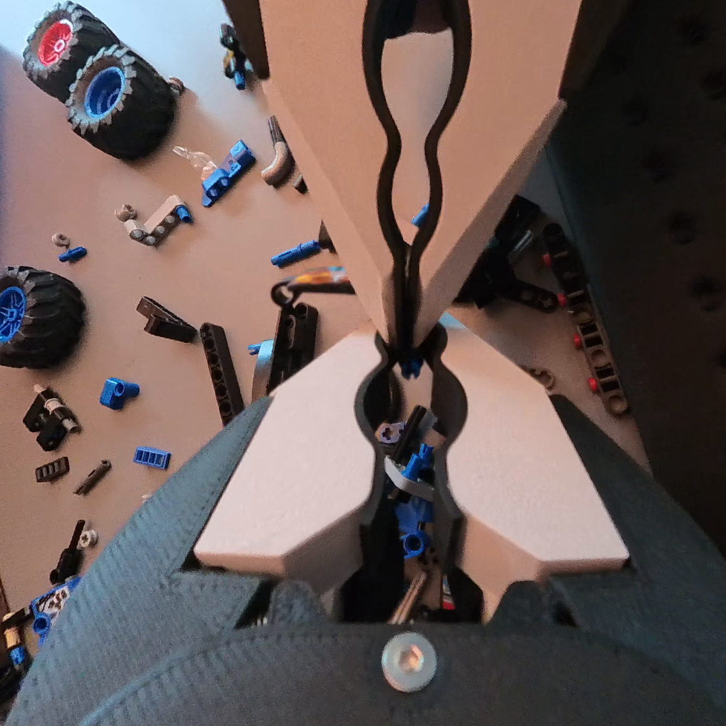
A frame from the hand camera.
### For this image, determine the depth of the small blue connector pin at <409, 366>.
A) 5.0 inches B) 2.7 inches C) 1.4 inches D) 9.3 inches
A

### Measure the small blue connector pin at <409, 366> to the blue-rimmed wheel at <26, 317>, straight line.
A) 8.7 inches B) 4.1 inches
A

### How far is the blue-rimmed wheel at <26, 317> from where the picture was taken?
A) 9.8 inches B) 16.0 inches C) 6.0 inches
A

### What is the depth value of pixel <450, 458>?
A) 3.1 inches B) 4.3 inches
A

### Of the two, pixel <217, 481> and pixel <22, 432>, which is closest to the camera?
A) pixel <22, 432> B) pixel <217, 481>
B

